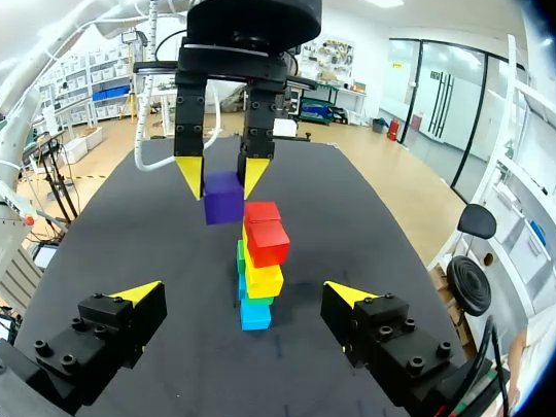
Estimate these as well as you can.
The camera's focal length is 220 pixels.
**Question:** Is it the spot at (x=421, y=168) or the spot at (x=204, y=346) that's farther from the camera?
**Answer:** spot at (x=421, y=168)

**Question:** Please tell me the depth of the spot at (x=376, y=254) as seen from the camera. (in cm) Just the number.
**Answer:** 35.2

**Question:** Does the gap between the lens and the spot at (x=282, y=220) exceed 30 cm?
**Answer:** Yes

